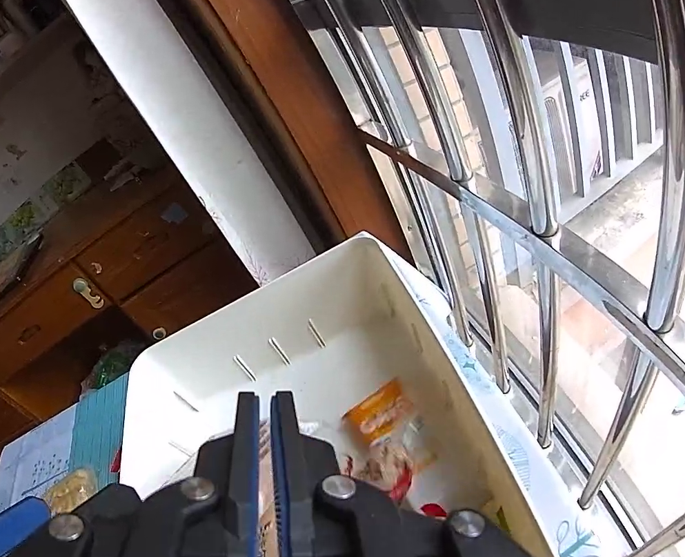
**Question:** Range to the spot at <41, 291>, in millimetres? Don't use digits.
**Answer:** seven hundred seventy-seven millimetres

**Question:** Range to the spot at <382, 177>, in millimetres? Don't use digits.
**Answer:** six hundred fifteen millimetres

**Question:** Range to the spot at <271, 250>, in millimetres? Don't use digits.
**Answer:** seven hundred nine millimetres

